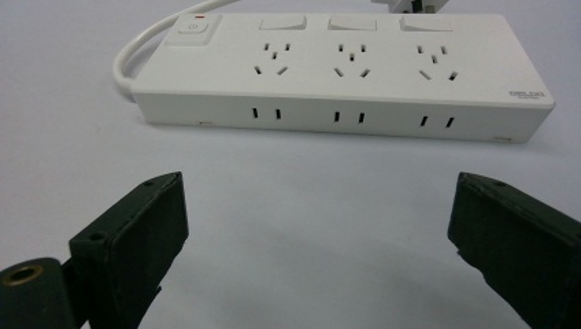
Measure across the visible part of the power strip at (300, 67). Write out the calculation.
Physical span ~ 21.0 cm
Edge pixels: (150, 60), (540, 80)
Span in pixels = sqrt((540 - 150)**2 + (80 - 60)**2) = 391 px
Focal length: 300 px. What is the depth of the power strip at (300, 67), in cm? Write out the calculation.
Depth = focal length * physical span / span in pixels = 300 * 21.0 / 391 = 16.1 cm
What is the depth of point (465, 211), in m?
0.084
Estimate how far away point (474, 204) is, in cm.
8.1
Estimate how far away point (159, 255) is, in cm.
7.5
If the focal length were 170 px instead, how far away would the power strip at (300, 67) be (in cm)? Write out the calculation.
Depth = focal length * physical span / span in pixels = 170 * 21.0 / 391 = 9.1 cm
